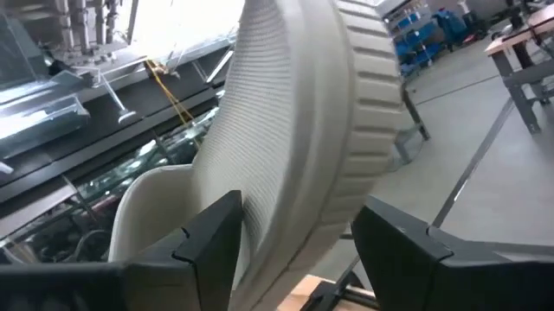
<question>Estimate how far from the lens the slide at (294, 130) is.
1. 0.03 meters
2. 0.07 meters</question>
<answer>2</answer>
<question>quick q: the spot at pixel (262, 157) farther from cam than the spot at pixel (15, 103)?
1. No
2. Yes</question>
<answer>1</answer>
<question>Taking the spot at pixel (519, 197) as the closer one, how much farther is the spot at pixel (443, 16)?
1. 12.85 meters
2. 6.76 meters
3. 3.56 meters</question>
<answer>3</answer>
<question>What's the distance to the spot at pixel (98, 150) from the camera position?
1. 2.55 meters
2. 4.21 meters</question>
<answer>2</answer>
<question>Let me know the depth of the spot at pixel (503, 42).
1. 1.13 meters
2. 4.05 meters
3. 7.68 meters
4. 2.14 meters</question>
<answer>4</answer>
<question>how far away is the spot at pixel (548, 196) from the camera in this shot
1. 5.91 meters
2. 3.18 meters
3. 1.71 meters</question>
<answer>3</answer>
